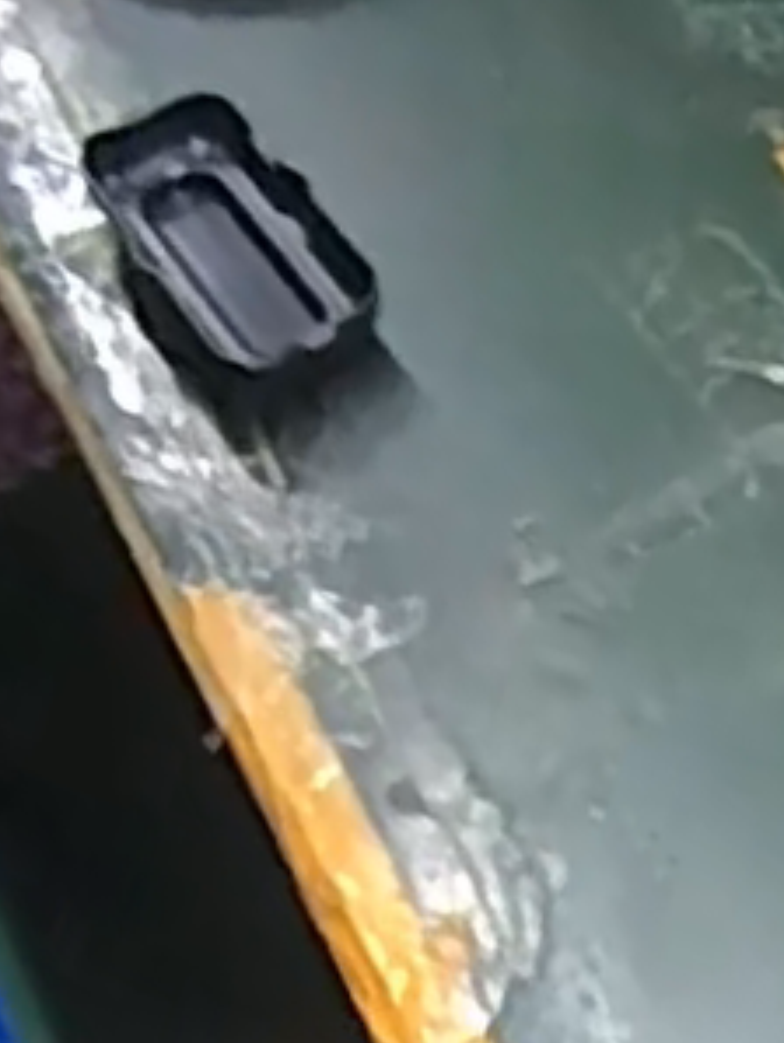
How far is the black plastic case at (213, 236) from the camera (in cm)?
63.2
